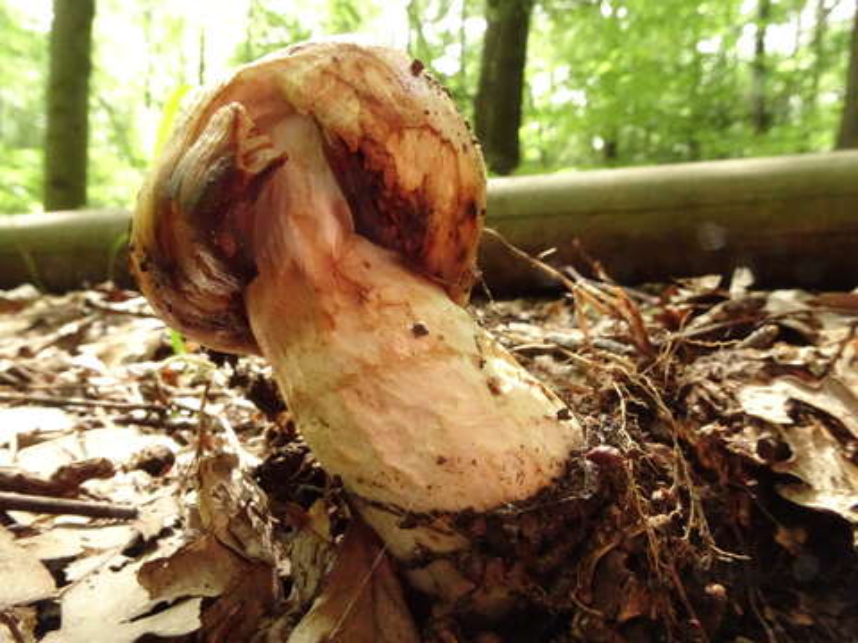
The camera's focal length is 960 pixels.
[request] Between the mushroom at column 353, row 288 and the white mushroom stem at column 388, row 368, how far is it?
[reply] around 2cm
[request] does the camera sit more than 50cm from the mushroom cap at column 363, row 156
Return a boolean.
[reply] false
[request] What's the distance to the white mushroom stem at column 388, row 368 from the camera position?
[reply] around 20cm
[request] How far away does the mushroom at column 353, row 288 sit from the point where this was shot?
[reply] around 20cm
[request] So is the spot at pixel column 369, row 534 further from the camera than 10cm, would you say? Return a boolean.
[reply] true
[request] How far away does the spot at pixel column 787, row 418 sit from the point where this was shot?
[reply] around 23cm
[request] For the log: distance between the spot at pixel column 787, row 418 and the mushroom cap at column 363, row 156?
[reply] around 12cm
